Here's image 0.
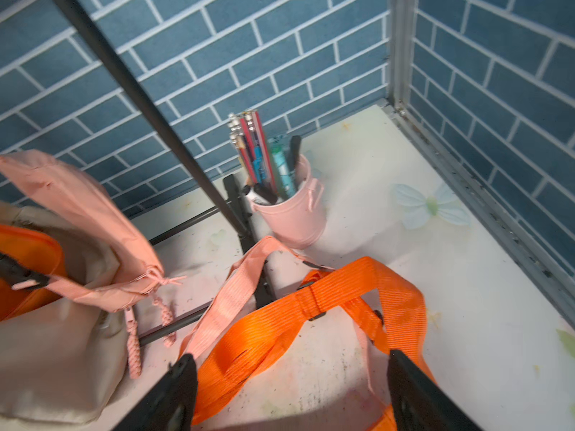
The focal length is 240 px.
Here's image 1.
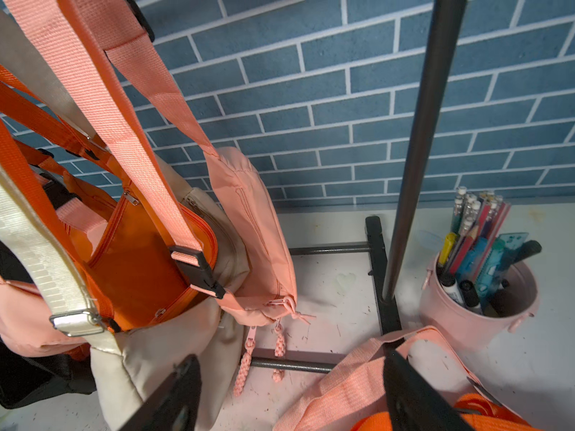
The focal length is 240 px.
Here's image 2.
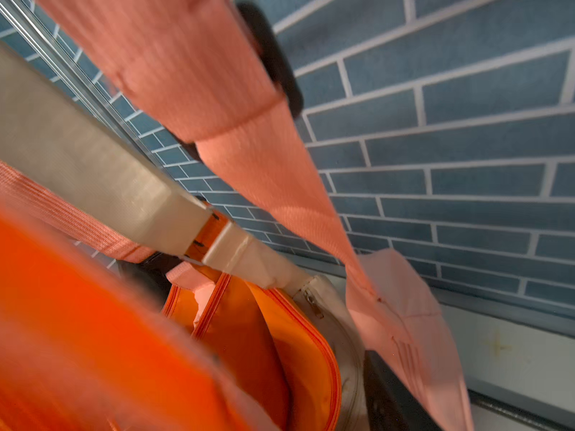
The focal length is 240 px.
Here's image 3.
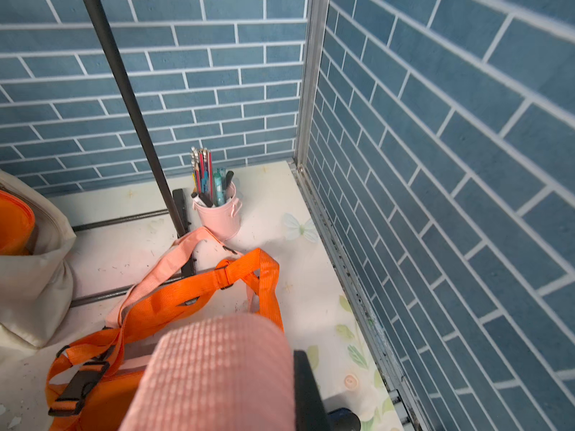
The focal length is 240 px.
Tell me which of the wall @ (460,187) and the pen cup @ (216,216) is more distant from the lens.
the pen cup

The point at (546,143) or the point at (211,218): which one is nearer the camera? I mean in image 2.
the point at (211,218)

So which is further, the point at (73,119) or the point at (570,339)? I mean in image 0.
the point at (73,119)

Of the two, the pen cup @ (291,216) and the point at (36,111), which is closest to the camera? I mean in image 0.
the pen cup @ (291,216)

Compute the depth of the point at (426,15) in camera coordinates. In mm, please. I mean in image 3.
around 323 mm

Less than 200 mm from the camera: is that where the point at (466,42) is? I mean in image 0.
no

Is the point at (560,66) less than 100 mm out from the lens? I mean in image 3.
no

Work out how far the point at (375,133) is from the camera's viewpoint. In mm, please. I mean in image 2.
around 265 mm

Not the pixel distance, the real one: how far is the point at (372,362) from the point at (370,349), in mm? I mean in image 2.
around 85 mm

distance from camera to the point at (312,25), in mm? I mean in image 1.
around 325 mm

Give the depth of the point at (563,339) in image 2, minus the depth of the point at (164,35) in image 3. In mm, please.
-229 mm

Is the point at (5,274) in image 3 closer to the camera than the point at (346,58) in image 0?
yes

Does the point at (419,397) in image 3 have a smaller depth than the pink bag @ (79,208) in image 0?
no

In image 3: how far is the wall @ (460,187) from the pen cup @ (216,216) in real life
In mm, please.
around 444 mm

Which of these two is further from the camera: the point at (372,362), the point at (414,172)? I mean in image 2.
the point at (414,172)

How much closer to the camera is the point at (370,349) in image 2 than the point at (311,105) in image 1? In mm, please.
244 mm

